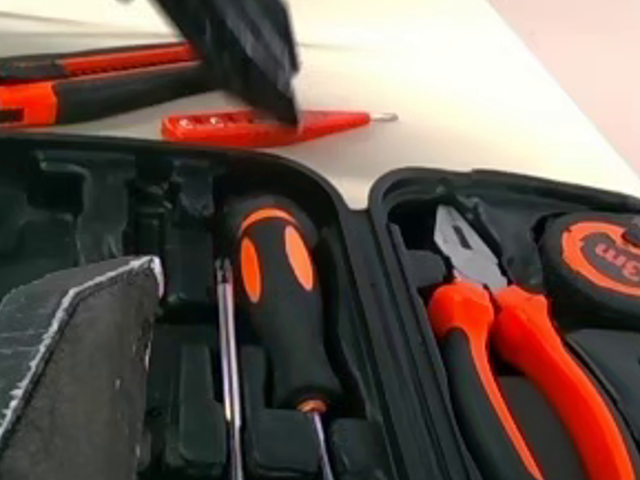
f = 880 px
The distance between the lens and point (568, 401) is 0.257 meters.
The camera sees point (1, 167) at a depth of 0.295 meters.
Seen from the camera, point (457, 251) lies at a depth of 0.307 meters.
